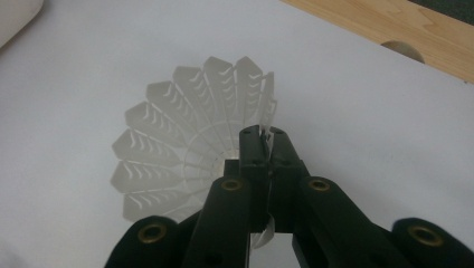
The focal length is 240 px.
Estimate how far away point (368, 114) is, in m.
0.199
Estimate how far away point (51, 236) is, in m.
0.158
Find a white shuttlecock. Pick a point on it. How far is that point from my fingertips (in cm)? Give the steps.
Where the fingertips would meet: at (255, 147), depth: about 11.2 cm
White shuttlecock: at (173, 147), depth: about 16.4 cm
Forward = object depth - fingertip depth = 16.4 - 11.2 = 5.2 cm
Right of the fingertips: about -5.1 cm
Down from the fingertips: about 0.3 cm
Distance = sqrt(forward^2 + right^2 + down^2) = sqrt(5.2^2 + (-5.1)^2 + 0.3^2) = 7.3 cm
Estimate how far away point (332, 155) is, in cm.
18.6
